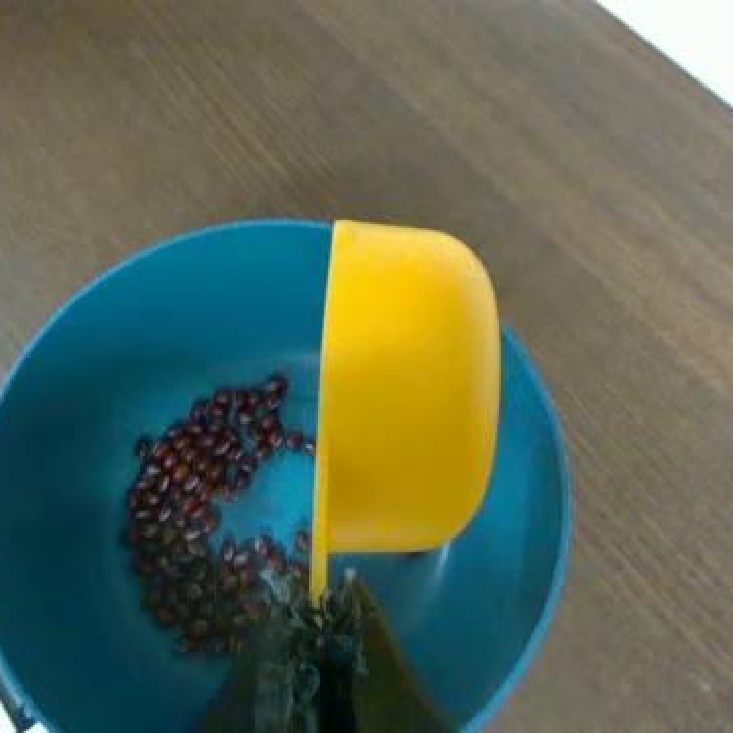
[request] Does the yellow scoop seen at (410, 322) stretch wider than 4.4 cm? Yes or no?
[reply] No
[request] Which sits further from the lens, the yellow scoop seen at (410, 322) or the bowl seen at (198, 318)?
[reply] bowl
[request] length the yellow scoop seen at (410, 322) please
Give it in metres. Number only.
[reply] 0.06
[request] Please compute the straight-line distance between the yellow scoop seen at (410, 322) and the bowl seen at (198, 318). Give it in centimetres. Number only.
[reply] 15
